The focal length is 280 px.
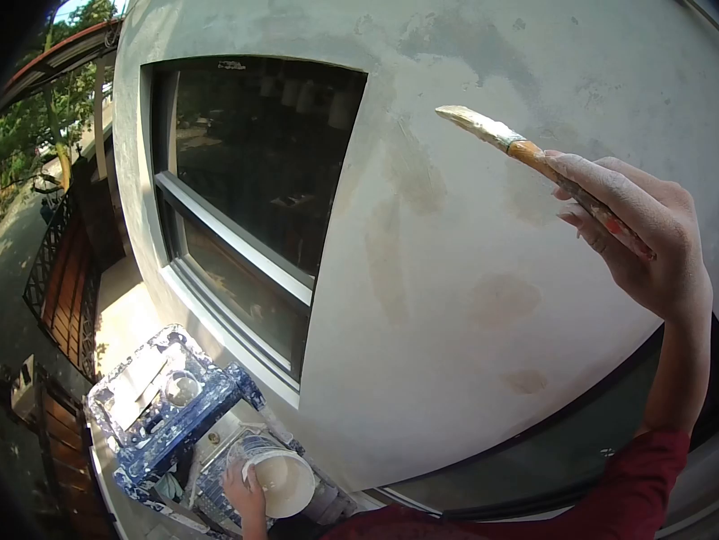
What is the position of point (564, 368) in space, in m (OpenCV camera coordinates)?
(0.277, 0.134, 0.282)

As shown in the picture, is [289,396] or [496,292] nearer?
[496,292]

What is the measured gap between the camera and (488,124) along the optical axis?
0.515ft

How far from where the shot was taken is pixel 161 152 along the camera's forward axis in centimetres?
86.9

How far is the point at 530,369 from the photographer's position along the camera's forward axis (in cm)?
31.2

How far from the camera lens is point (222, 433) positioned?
1768 mm

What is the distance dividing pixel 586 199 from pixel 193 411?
1.569ft

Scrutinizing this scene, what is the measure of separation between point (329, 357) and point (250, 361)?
0.554 m

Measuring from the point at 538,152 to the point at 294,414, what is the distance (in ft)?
3.497

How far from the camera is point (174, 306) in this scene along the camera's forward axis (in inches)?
50.94

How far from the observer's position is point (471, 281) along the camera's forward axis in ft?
1.028

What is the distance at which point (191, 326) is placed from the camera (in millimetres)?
1186

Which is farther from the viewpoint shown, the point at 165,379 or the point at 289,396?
the point at 289,396

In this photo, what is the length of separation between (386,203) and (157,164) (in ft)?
3.676

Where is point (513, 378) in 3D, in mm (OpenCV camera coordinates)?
(220, 157, 332)

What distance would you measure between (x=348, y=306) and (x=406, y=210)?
8.02 inches

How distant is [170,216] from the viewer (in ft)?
3.362

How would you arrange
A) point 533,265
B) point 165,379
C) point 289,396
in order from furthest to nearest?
1. point 289,396
2. point 165,379
3. point 533,265

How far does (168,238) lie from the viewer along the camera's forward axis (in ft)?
3.580

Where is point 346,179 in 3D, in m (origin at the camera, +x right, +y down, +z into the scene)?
(-0.018, -0.118, 0.350)

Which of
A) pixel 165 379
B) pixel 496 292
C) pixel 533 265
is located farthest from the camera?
pixel 165 379

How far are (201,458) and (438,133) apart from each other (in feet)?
8.353
